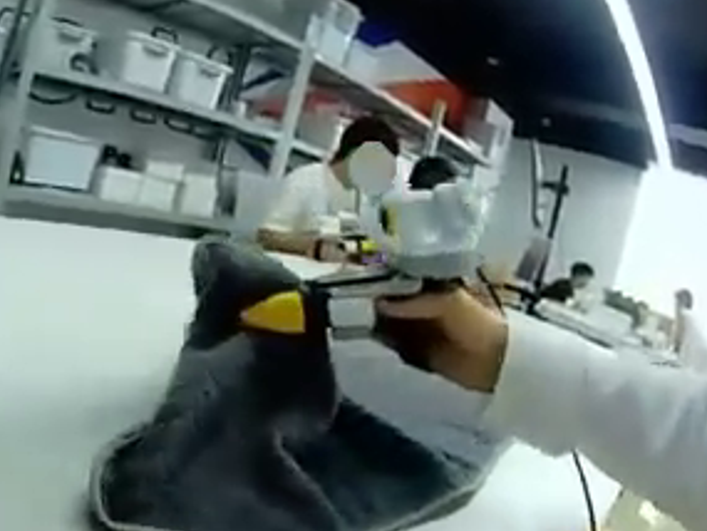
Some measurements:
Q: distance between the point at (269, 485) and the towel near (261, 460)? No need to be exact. 2 centimetres
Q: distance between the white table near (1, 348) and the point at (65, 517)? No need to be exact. 24 centimetres
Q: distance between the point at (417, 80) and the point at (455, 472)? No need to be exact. 511 centimetres
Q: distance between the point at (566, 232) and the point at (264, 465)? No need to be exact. 669 centimetres
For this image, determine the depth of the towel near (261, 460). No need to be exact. 33 centimetres
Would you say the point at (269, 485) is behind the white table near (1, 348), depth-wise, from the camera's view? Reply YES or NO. NO
